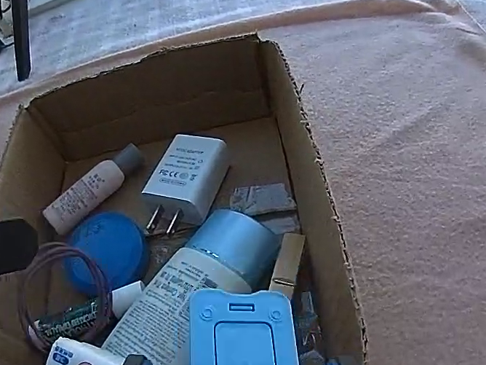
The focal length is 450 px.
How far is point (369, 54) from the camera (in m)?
0.31
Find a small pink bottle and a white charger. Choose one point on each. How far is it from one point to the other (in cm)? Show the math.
Small pink bottle: pixel (84, 197), depth ≈ 25.8 cm
White charger: pixel (185, 175), depth ≈ 24.1 cm
Gap across the image ≈ 6.5 cm
Depth gap = 25.8 - 24.1 = 1.7 cm
Distance = sqrt(gap across the image^2 + depth gap^2) = sqrt(6.5^2 + 1.7^2) = 6.7 cm
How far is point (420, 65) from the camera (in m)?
0.29
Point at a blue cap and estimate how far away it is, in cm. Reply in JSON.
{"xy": [233, 245], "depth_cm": 21.3}
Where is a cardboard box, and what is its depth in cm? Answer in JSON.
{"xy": [310, 157], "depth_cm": 20.1}
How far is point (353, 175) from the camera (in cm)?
25.8
